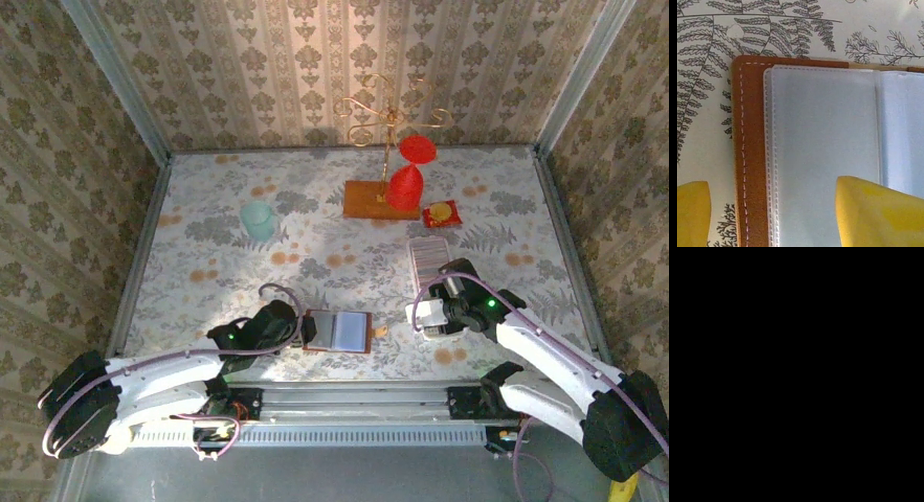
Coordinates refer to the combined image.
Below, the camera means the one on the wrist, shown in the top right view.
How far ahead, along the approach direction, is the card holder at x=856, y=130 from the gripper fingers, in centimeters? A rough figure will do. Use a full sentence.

The approach depth from the fingertips to the card holder at x=856, y=130 is about 4cm.

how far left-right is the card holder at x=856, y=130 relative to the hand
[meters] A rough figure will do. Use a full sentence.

Relative to the jaws, the side-to-side position of the card holder at x=856, y=130 is 0.04m to the right.

